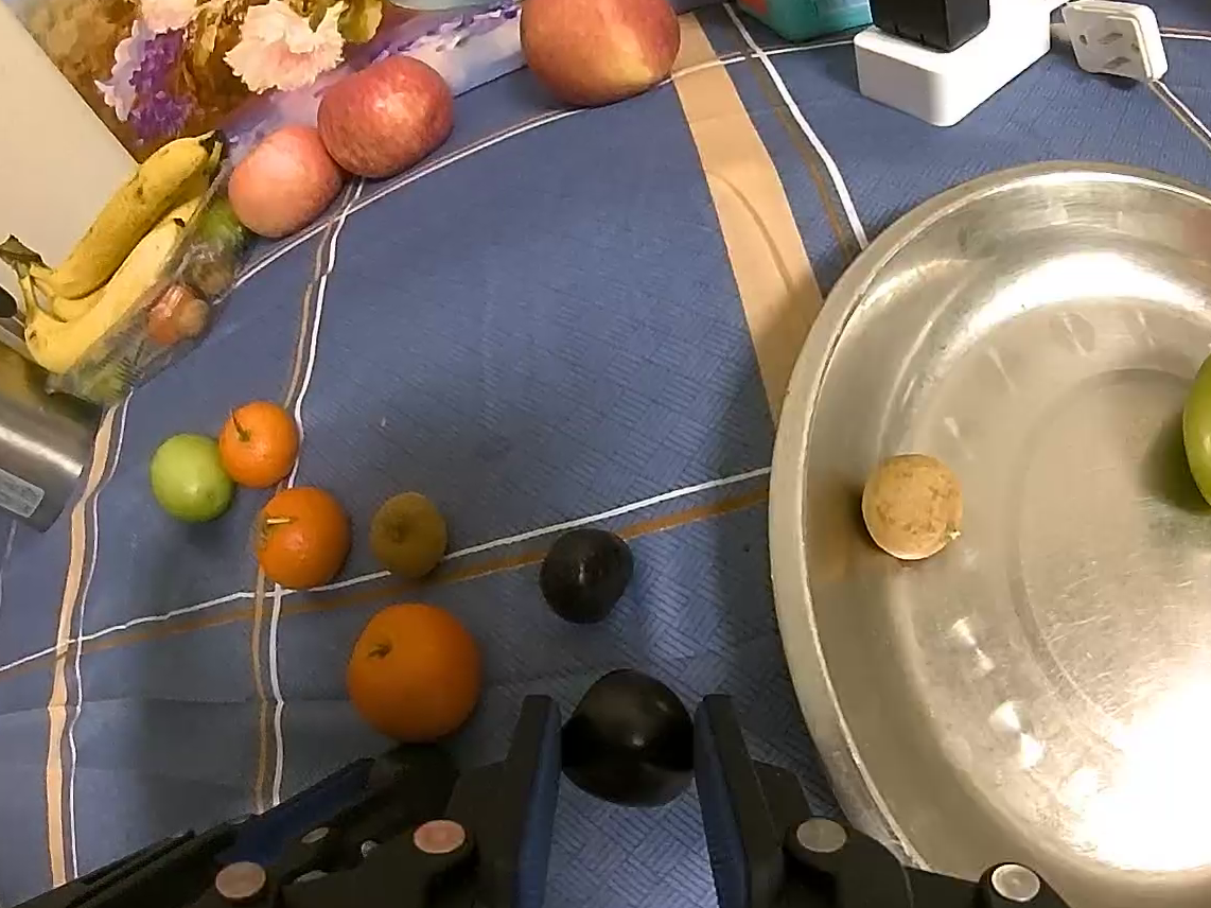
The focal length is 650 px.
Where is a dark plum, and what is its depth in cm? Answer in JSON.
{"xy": [629, 737], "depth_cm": 12.0}
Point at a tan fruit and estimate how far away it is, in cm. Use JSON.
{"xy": [912, 506], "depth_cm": 14.0}
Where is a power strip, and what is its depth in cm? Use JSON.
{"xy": [937, 79], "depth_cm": 18.3}
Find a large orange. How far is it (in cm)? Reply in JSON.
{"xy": [414, 670], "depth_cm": 16.5}
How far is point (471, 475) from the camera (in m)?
0.214
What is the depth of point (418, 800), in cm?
15.5
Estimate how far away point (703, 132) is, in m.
0.233
